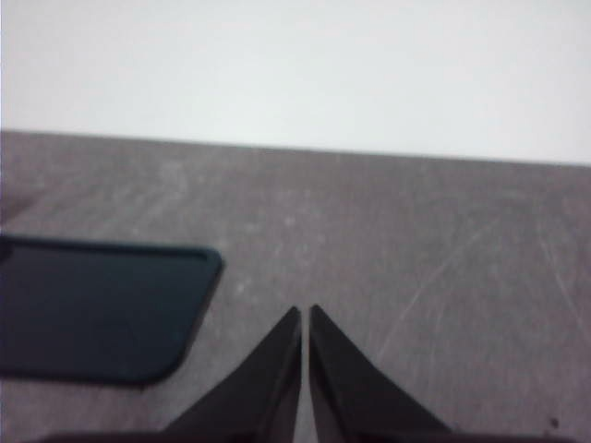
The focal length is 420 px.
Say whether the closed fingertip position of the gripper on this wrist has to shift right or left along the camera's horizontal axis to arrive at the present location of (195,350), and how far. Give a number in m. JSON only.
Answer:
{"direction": "left", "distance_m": 0.078}

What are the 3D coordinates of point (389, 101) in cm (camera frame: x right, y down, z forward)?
(13.8, -19.1, 66.5)

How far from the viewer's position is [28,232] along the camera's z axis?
1.427ft

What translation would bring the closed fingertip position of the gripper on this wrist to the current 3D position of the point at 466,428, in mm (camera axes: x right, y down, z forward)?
(97, 95, 127)

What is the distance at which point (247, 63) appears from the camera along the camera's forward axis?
0.660m

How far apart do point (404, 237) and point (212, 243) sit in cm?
20.7

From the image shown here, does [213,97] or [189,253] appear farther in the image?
[213,97]

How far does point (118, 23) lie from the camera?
0.651 meters

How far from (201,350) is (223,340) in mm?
17

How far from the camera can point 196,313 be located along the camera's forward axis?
1.073ft

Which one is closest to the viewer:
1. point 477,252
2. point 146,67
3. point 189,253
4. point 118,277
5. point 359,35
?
point 118,277

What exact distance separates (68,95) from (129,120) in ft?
0.353

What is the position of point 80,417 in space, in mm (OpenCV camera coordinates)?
(-131, 116, 246)

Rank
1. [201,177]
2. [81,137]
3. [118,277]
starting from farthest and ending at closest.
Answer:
[81,137] > [201,177] > [118,277]

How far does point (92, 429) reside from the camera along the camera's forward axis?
0.785ft

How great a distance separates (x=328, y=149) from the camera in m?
0.711

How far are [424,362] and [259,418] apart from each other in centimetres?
25.4

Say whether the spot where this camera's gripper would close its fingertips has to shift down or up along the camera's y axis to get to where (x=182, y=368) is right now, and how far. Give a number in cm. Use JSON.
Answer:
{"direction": "down", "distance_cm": 7.1}

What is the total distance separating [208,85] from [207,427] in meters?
0.679

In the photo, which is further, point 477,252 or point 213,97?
point 213,97

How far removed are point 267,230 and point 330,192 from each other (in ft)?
0.441

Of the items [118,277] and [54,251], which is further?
[54,251]

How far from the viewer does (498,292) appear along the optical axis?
374 mm

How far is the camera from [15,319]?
0.313 m

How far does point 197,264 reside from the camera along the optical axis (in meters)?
0.388

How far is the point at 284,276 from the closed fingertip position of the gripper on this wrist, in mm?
261

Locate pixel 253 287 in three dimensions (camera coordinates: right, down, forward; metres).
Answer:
(-0.043, 0.059, 0.366)
